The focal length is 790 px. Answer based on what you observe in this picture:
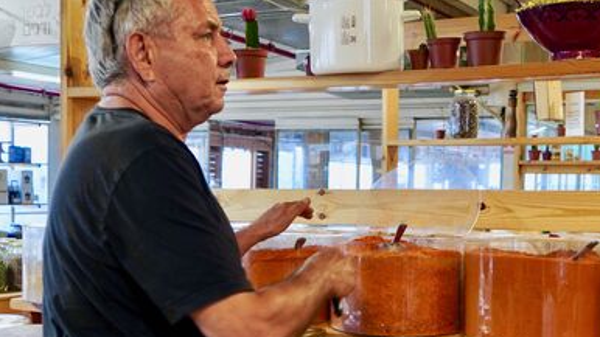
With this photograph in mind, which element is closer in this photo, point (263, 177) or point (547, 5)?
point (547, 5)

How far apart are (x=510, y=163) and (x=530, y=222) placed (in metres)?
3.25

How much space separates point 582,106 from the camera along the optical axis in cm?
429

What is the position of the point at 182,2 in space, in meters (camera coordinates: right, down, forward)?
(-0.19, -0.27, 1.27)

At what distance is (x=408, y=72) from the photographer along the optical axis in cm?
168

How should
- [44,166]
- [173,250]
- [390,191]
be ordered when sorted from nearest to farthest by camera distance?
[173,250]
[390,191]
[44,166]

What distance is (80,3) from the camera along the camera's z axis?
2.01m

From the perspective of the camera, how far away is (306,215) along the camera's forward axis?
1708mm

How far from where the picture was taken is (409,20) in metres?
1.79

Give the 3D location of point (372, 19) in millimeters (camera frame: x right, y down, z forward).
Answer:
(148, -306, 1645)

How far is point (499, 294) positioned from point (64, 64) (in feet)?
3.93

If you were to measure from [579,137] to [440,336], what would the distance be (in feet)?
9.42

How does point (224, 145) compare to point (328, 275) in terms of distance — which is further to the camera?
point (224, 145)

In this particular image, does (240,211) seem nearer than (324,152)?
Yes

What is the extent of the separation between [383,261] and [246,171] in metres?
9.50

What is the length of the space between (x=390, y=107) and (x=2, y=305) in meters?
2.21

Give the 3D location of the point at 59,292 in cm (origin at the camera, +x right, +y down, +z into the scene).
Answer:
(-36, 19, 118)

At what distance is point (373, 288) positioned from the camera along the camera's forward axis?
1559 mm

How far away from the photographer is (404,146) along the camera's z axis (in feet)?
15.3

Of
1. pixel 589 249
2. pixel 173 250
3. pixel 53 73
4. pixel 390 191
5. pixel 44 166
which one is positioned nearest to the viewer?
pixel 173 250

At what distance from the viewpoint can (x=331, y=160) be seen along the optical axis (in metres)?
9.19

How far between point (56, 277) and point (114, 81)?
33 cm

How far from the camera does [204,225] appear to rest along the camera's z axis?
3.56ft
